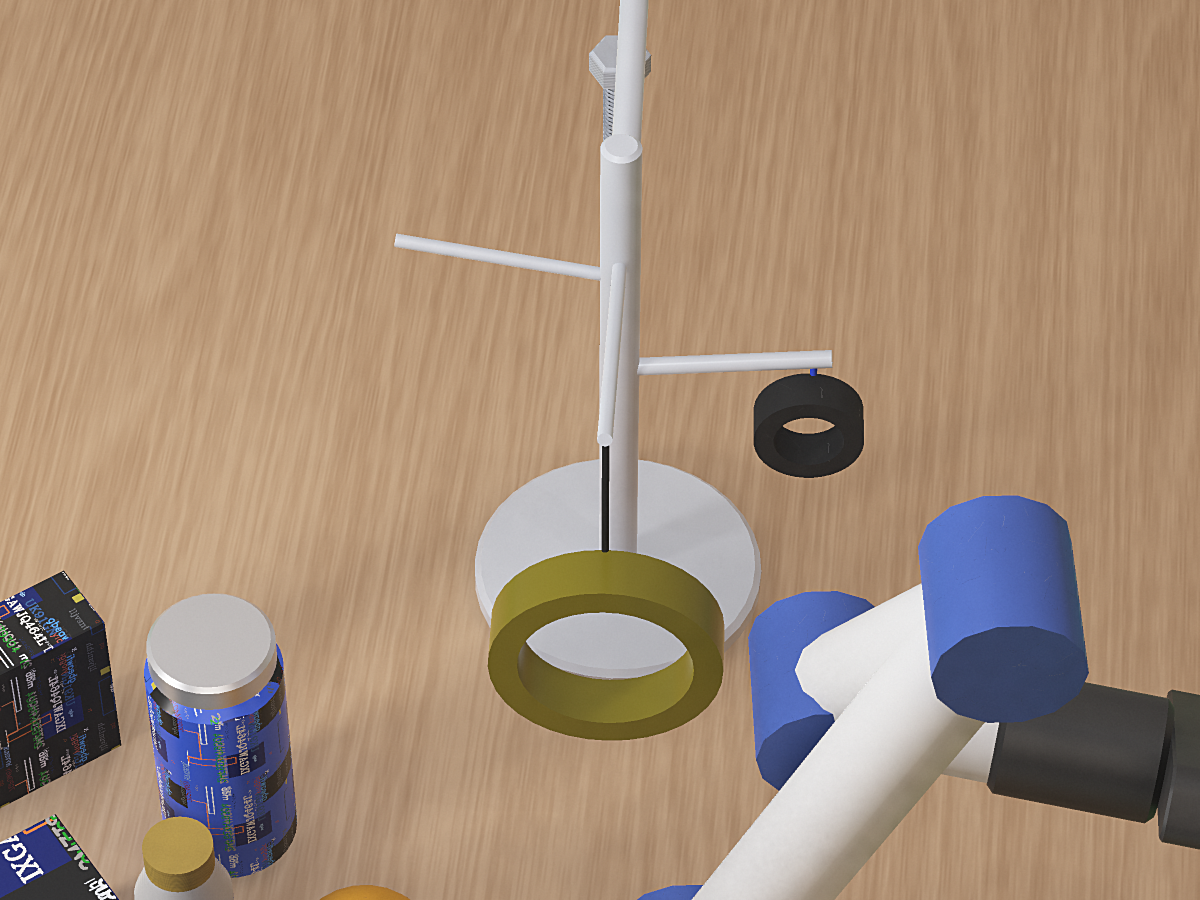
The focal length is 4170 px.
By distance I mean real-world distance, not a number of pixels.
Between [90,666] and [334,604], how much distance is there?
15.3 centimetres

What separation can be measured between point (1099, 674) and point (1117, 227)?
296 millimetres

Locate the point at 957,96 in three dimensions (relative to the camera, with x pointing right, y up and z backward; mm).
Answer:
(190, 188, -2219)

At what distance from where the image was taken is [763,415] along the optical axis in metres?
1.879

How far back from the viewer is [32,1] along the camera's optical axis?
226.7 cm

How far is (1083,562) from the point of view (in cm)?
200.5

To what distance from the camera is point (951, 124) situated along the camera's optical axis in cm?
220.5

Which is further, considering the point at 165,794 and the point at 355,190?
the point at 355,190

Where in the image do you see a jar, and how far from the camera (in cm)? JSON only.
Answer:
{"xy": [222, 727], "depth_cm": 179.2}

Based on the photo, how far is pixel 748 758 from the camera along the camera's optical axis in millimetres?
1927

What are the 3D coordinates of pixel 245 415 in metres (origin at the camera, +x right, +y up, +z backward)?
(-0.176, 0.017, -2.067)

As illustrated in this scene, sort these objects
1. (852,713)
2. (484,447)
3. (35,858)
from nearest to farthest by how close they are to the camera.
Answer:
1. (852,713)
2. (35,858)
3. (484,447)

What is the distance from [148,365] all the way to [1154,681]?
527 millimetres

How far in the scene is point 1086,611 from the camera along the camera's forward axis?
1985mm

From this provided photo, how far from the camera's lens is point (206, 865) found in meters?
1.757

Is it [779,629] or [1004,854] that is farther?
[1004,854]

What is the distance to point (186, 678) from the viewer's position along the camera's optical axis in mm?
1780

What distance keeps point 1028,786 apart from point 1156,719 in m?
0.057
